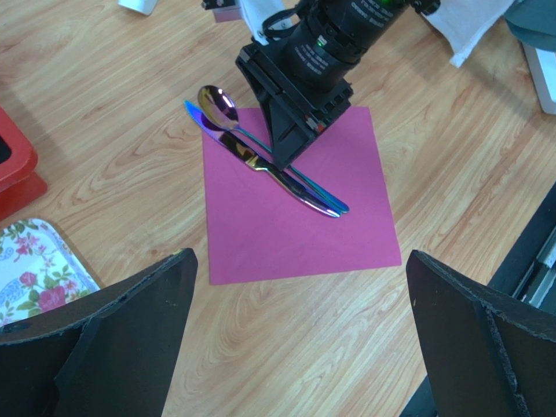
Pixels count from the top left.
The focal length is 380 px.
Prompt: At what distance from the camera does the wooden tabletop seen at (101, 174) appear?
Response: ~15.6in

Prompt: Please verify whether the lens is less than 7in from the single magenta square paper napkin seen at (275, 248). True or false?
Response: False

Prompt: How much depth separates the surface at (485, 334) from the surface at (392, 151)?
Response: ~14.4in

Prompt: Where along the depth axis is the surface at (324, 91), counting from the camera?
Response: ~12.9in

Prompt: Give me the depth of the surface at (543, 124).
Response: ~19.4in

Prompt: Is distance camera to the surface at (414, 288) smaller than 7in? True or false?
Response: True

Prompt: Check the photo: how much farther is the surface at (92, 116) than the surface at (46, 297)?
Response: ~2.7in

